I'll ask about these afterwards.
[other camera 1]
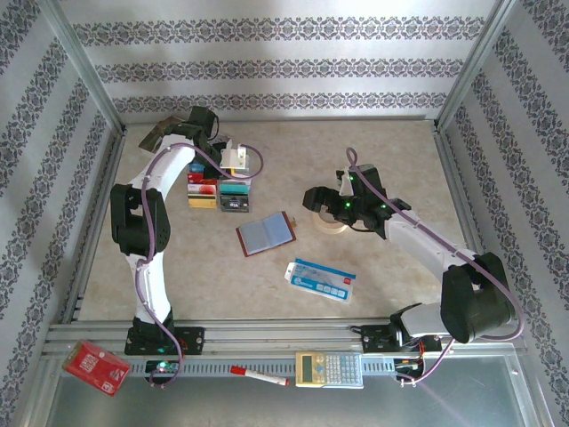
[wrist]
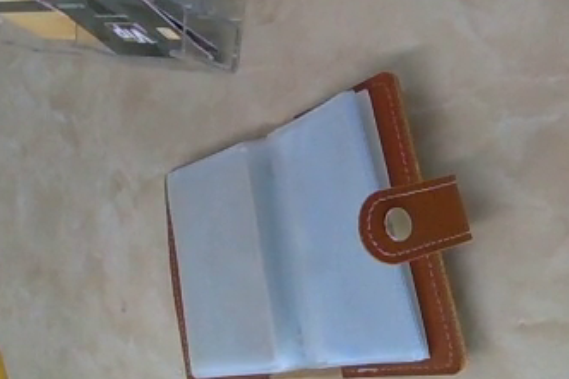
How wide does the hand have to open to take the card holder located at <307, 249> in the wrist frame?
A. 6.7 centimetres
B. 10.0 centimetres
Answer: B. 10.0 centimetres
